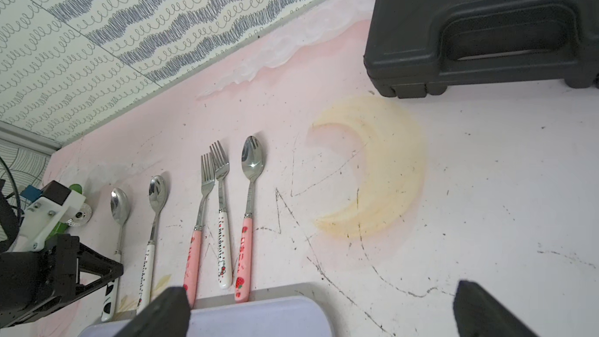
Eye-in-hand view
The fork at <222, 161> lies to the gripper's left.
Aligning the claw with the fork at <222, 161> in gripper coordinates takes 5 in to the left and 5 in down.
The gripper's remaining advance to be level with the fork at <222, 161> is 11 in.
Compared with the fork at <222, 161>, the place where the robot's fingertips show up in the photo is lower.
